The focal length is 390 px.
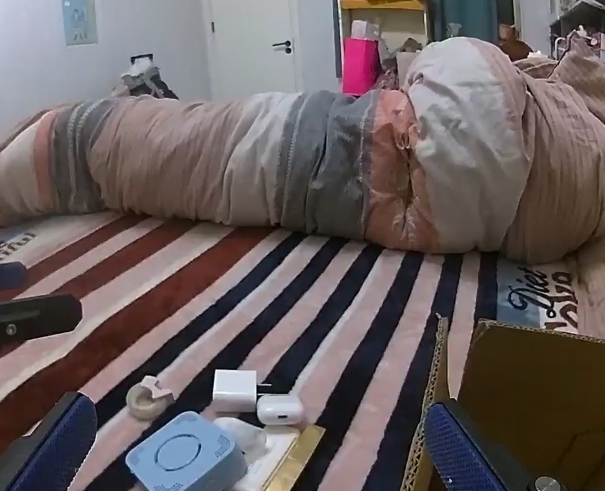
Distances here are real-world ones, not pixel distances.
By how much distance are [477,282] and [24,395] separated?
618 mm

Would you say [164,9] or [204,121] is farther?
[164,9]

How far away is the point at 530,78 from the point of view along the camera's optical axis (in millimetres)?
483

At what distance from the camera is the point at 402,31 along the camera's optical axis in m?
2.484

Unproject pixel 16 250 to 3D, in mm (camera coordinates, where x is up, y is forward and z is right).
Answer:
(5, 664, -598)

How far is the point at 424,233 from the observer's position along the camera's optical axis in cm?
58.6

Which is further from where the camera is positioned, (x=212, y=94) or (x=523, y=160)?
(x=212, y=94)

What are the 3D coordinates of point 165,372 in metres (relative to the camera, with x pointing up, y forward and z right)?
(-0.134, 0.381, -0.144)

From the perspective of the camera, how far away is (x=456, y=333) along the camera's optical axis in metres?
0.439

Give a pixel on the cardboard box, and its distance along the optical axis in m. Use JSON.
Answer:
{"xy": [568, 425], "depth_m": 0.194}

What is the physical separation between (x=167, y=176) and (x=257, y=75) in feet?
9.686

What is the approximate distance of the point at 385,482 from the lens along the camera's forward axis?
267mm

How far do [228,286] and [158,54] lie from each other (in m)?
3.048

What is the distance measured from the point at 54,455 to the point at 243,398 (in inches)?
10.96

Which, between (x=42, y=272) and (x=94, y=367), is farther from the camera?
(x=42, y=272)

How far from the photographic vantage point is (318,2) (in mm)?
2740

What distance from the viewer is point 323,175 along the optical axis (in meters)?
0.610

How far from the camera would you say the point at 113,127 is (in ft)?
2.304
